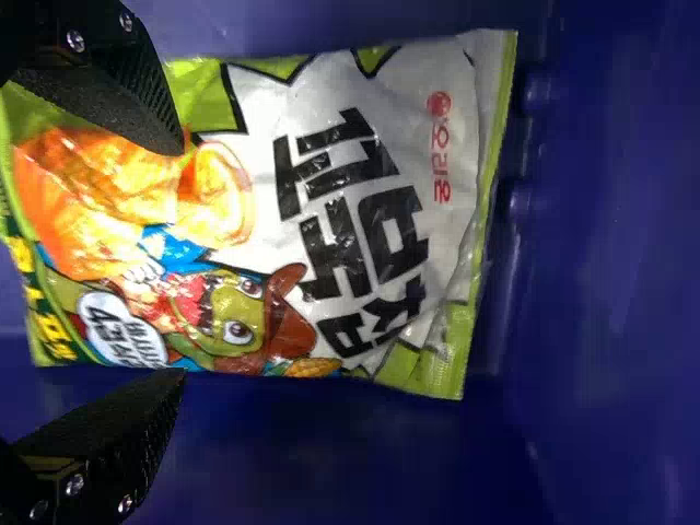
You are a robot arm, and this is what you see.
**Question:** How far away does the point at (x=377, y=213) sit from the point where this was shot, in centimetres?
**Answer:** The camera is 17.4 centimetres from the point at (x=377, y=213).

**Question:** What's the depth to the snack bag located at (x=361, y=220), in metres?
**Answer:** Looks like 0.174 metres.

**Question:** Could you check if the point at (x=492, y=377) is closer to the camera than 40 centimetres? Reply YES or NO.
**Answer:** YES.

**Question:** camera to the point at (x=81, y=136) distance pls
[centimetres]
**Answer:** 17.2 centimetres or so.

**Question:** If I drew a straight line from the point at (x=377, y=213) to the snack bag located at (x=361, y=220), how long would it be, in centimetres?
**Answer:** roughly 0.7 centimetres

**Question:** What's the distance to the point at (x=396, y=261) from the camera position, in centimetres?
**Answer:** Roughly 18.0 centimetres from the viewpoint.

